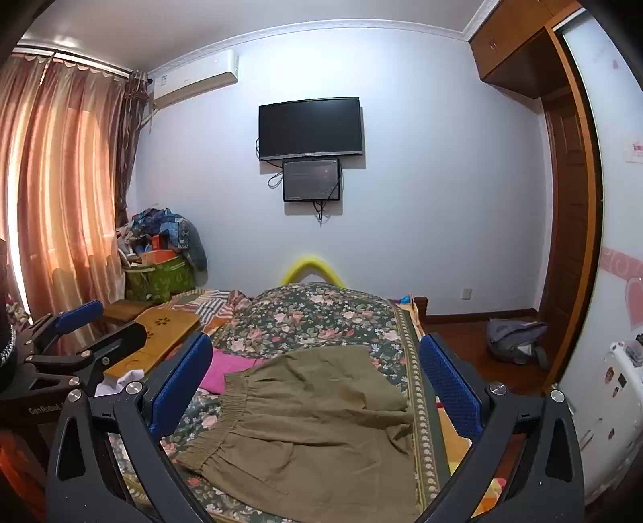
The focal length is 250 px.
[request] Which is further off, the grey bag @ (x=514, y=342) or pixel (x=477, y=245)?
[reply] Pixel (x=477, y=245).
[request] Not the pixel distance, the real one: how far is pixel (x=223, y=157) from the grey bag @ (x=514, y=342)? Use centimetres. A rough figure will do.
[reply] It's about 240 cm.
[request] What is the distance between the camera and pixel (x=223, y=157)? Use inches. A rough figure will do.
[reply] It's roughly 66 in from the lens.
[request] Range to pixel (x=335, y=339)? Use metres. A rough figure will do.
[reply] I'd estimate 0.71 m.
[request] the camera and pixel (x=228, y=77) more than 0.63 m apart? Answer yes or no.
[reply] yes
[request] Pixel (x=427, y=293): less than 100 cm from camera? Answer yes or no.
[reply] no
